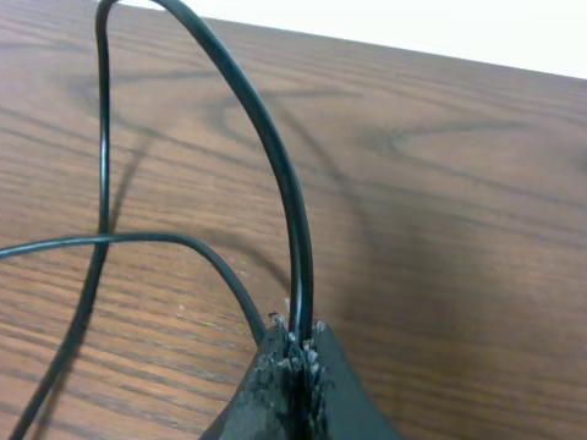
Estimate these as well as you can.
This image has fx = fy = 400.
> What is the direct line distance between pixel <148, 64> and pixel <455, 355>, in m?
Around 0.263 m.
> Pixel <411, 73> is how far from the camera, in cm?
Around 28.8 cm.
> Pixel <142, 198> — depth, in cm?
Around 21.4 cm.
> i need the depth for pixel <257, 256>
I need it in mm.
Around 199 mm.
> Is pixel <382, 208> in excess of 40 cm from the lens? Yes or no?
No.
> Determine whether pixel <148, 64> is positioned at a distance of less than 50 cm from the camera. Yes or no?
Yes.
